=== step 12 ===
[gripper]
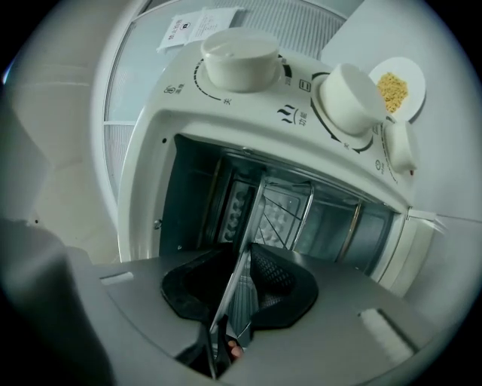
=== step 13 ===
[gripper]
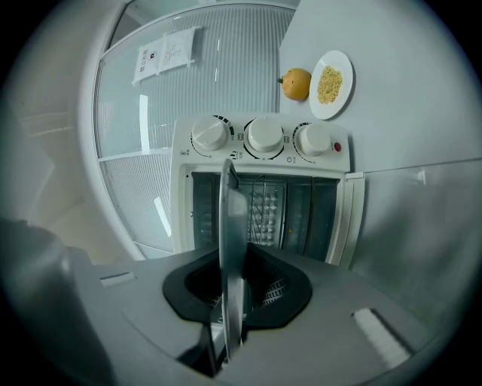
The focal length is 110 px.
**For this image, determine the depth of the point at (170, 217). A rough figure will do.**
About 0.13m

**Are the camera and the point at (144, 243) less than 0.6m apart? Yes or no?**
No

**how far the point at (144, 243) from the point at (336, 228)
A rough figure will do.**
About 1.77m

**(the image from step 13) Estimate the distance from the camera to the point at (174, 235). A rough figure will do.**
About 0.13m

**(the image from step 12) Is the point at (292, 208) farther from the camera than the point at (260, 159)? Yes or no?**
Yes

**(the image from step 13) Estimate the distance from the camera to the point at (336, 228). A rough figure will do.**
About 0.14m

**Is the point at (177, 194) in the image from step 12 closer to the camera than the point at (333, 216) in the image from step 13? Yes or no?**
Yes

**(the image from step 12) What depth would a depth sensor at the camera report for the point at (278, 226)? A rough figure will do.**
About 0.29m

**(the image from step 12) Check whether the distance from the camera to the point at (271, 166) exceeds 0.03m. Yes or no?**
Yes

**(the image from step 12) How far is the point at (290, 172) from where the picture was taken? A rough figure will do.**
About 0.08m

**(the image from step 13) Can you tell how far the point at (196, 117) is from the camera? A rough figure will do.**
About 0.12m

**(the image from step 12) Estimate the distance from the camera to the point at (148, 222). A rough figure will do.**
About 0.05m

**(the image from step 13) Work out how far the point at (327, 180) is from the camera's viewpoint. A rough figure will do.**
About 0.16m

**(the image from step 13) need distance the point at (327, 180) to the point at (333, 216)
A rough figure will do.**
About 0.06m

